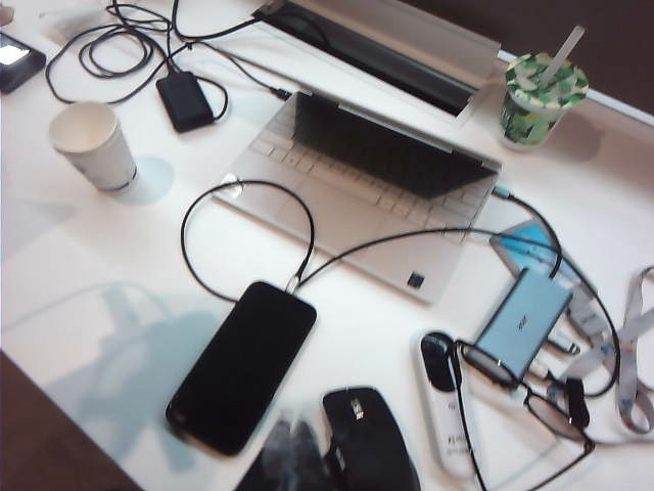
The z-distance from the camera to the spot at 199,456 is 42.0 cm.
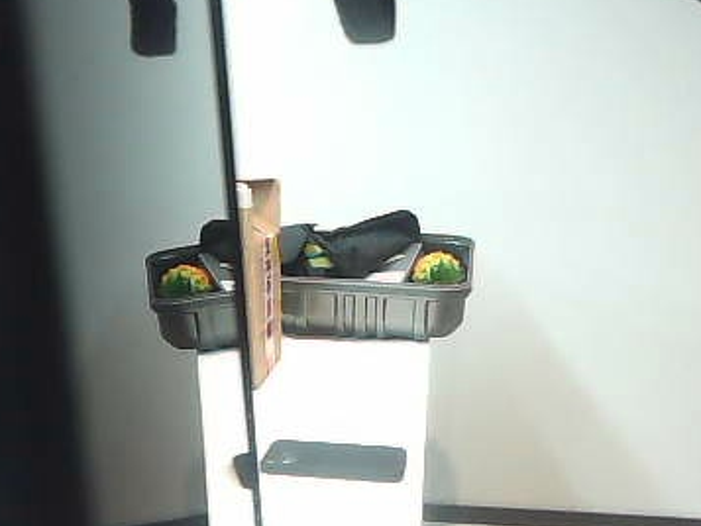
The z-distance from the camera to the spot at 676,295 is 217.1 cm.
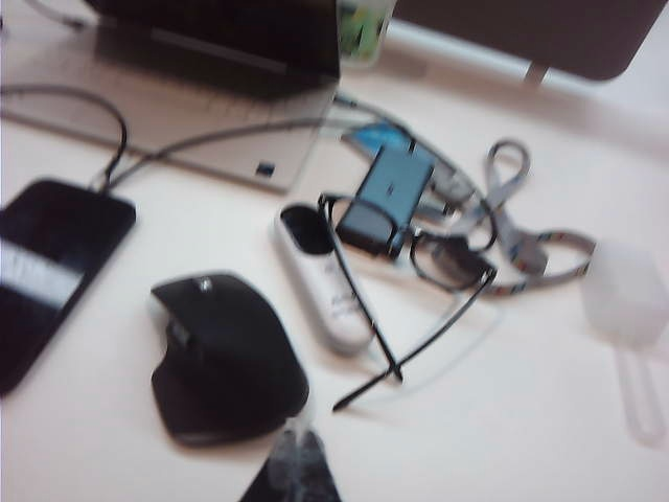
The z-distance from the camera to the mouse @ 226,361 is 24.9 cm.
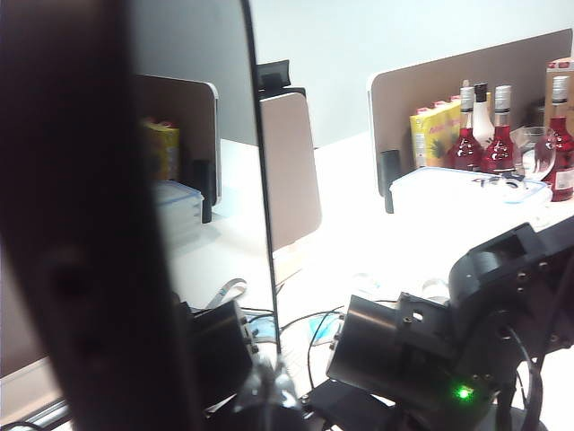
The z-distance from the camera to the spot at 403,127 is 109.6 cm.
